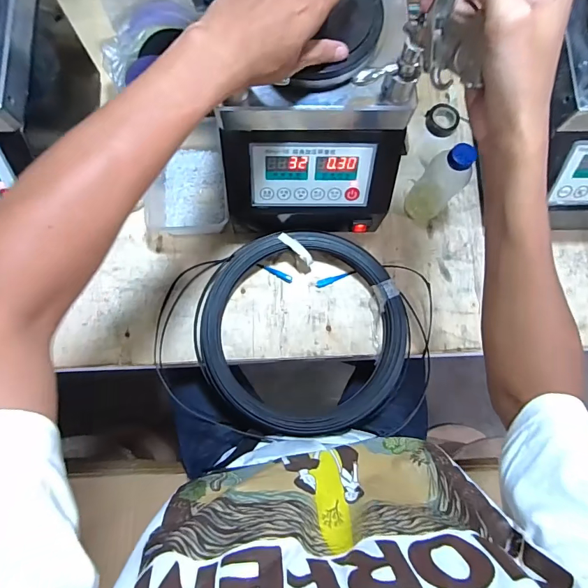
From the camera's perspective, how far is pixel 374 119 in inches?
26.24

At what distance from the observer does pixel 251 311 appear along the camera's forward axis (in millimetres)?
621

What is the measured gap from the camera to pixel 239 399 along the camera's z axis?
54.9cm

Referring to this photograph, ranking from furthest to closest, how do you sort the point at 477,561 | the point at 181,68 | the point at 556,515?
the point at 181,68 > the point at 556,515 > the point at 477,561

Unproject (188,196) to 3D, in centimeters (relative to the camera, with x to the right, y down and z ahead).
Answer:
(-17.0, -15.7, 64.6)

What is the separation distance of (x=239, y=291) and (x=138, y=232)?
0.617 ft

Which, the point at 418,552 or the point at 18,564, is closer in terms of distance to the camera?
the point at 18,564

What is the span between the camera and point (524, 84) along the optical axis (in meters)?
0.258

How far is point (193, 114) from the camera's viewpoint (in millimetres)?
303

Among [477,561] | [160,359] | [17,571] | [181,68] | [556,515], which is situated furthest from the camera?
[160,359]

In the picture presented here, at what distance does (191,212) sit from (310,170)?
23.1 cm

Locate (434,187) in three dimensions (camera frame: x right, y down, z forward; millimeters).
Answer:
(221, -168, 634)

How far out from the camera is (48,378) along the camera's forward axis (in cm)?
25.1

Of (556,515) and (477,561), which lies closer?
(477,561)

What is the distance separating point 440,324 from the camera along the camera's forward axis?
633 mm

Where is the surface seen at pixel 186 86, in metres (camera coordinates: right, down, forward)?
(-0.080, -0.154, 0.297)

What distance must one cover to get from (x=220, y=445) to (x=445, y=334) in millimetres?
392

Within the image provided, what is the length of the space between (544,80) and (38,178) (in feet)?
1.093

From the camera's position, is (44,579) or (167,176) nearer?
(44,579)

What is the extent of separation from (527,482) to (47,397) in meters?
0.336

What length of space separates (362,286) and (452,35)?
38.1cm

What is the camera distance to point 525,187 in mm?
291

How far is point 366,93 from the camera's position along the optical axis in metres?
0.431
